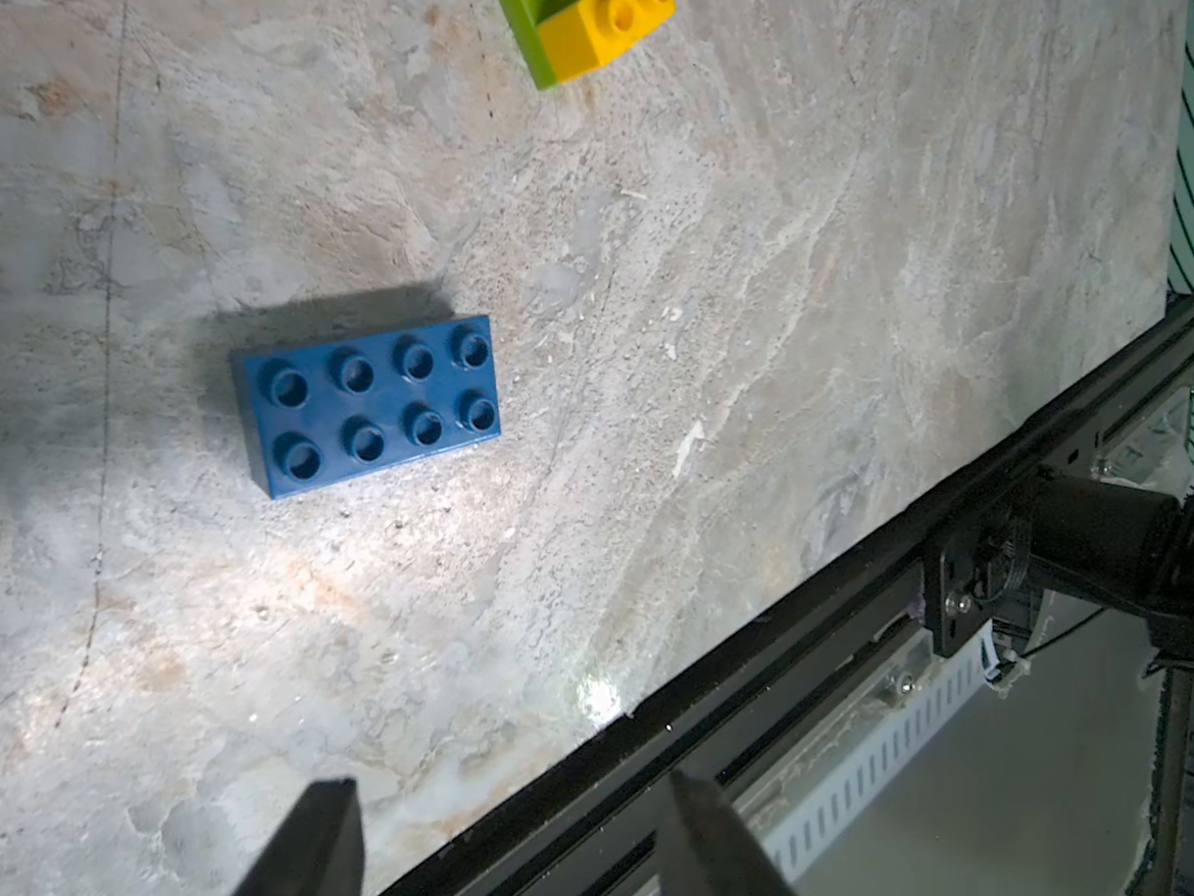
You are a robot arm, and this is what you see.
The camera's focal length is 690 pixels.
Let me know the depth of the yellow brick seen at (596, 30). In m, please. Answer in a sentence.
In camera coordinates, the yellow brick seen at (596, 30) has a depth of 0.179 metres.
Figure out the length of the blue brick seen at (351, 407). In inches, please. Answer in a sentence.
A ruler laid along the blue brick seen at (351, 407) would read about 2.5 inches.
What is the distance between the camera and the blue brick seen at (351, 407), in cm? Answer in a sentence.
From the viewpoint of this photo, the blue brick seen at (351, 407) is 16.4 centimetres away.
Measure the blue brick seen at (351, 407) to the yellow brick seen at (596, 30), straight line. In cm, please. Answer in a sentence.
The distance from the blue brick seen at (351, 407) to the yellow brick seen at (596, 30) is 11.2 centimetres.
